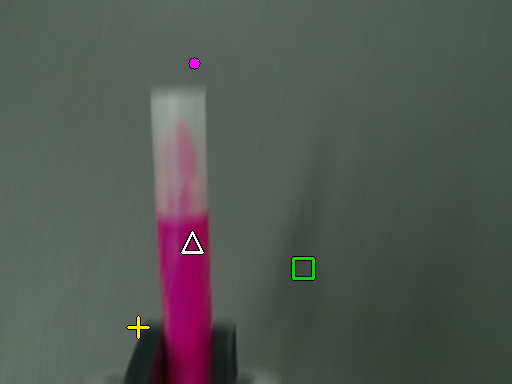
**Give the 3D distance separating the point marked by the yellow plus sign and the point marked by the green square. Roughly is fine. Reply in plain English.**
Somewhere around 136 millimeters.

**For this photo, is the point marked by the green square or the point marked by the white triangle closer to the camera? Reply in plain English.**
The point marked by the white triangle is closest.

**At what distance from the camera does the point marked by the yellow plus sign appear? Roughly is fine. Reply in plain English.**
Estimated at 372 millimeters.

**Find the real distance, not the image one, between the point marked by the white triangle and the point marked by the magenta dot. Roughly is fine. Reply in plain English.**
316 millimeters

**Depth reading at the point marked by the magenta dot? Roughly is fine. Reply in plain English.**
It's 424 millimeters away.

